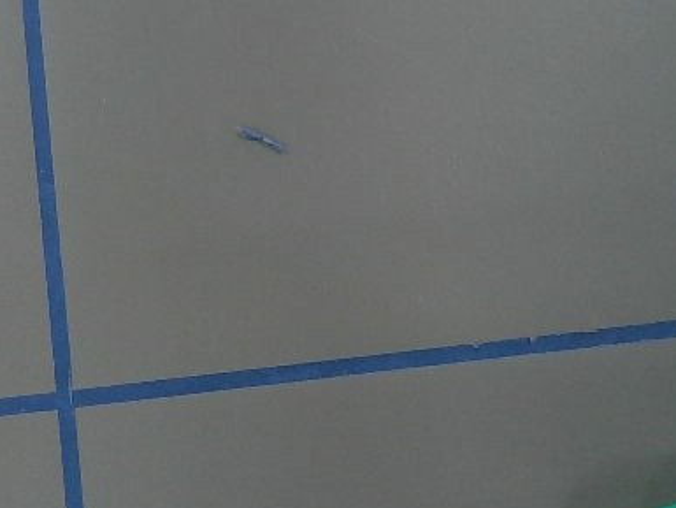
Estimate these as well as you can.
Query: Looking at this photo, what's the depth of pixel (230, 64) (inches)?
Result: 18.5 inches
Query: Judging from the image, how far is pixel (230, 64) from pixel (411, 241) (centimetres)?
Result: 14.8 centimetres
